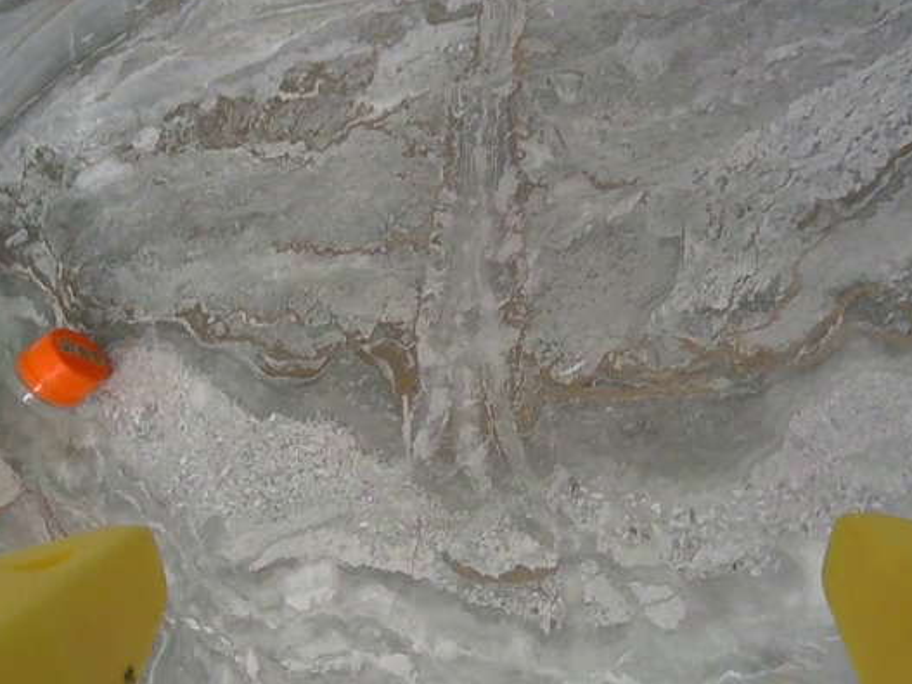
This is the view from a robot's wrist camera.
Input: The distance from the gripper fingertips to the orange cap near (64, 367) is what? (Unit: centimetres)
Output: 25.3 centimetres
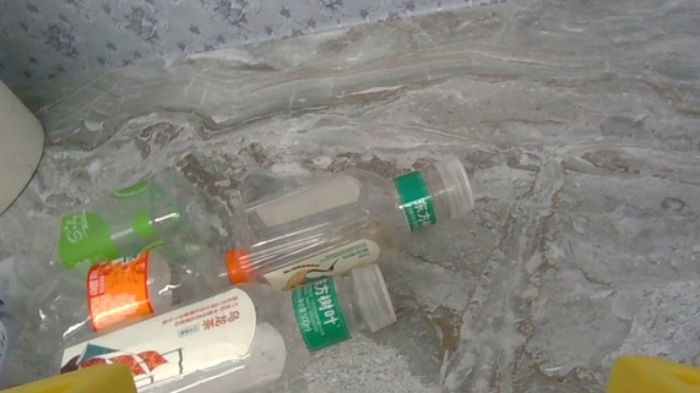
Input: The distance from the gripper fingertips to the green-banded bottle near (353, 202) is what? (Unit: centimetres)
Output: 24.5 centimetres
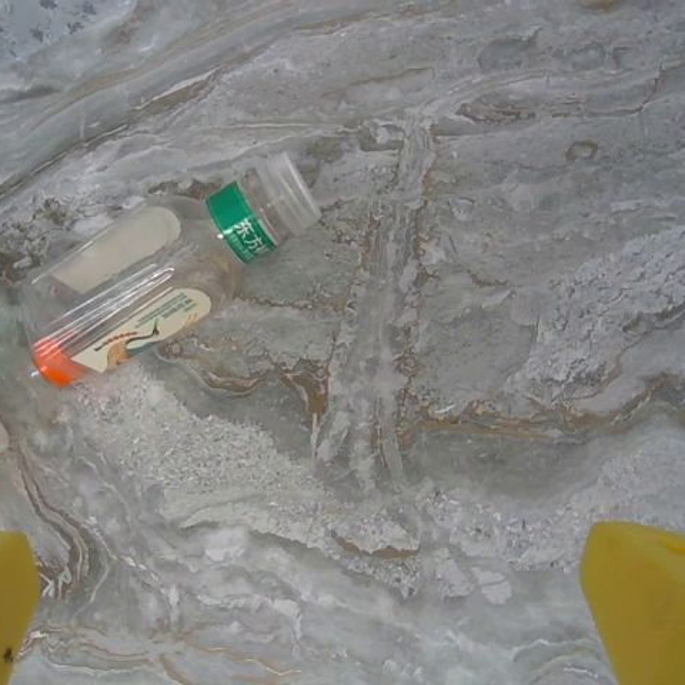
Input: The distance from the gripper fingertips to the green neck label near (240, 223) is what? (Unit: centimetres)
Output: 20.6 centimetres
